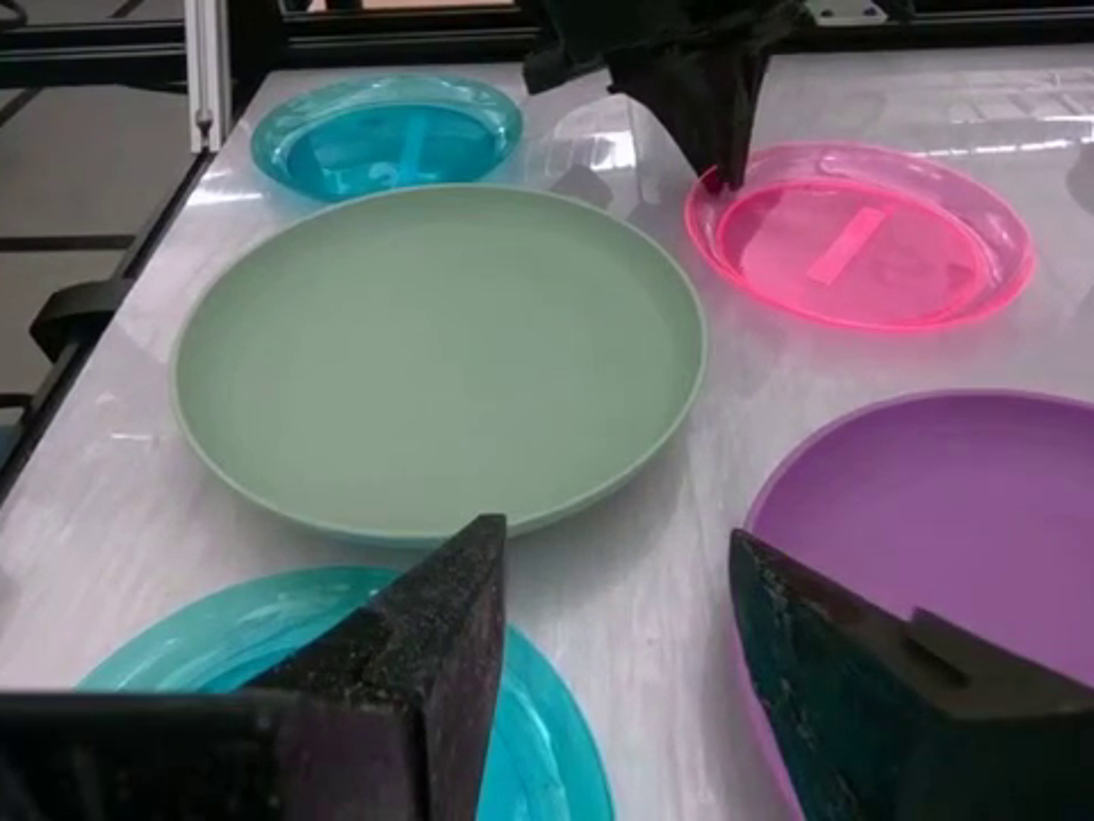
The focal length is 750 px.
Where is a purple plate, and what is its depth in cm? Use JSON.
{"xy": [1026, 514], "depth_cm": 24.1}
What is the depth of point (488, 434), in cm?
26.9
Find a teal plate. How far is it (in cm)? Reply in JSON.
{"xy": [247, 626], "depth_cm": 21.5}
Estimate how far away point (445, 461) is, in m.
0.261
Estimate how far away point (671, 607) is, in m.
0.226
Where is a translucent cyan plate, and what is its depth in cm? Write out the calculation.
Position in the image: (363, 137)
Endpoints: (255, 153), (521, 115)
Apparent size = √((521 − 255)² + (153 − 115)²) = 269 px
True size ≈ 15.1 cm
Depth = focal length × true size ÷ apparent size = 750 × 15.1 ÷ 269 = 42.1 cm
